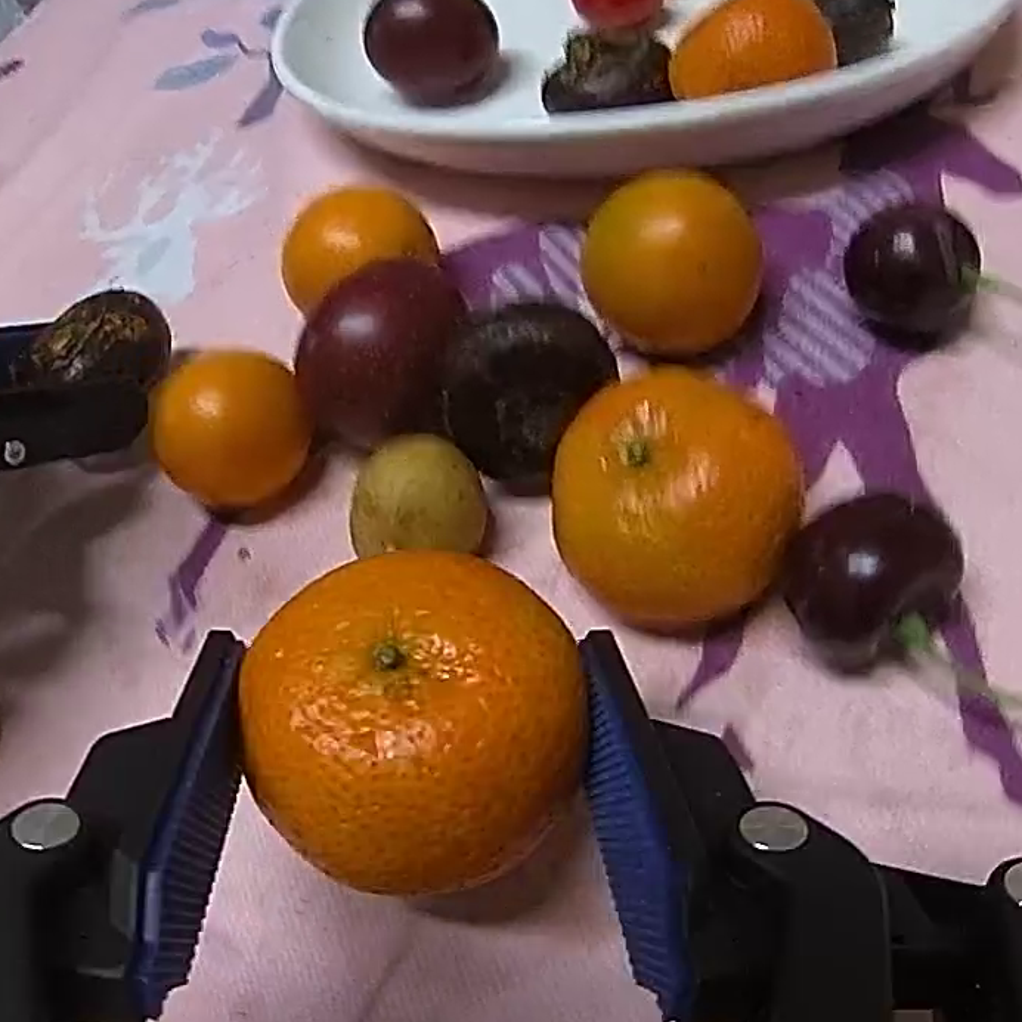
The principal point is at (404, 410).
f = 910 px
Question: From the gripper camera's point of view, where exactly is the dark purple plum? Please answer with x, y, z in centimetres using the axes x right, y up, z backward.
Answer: (-0.6, 1.5, -17.7)

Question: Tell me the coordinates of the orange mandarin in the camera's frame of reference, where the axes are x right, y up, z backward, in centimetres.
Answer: (0.0, -3.3, -9.8)

